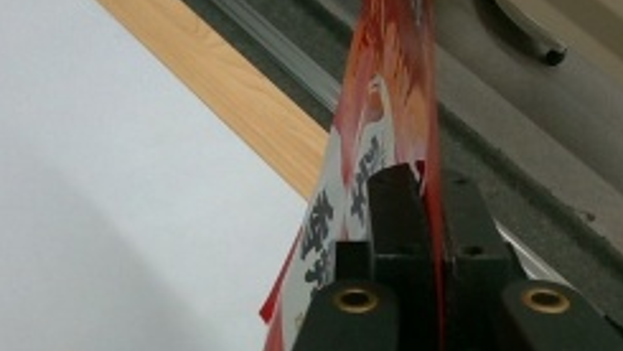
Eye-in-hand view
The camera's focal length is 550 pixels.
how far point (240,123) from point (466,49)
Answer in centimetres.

135.0

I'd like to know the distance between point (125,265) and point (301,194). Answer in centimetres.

15.9

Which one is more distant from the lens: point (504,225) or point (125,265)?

point (504,225)

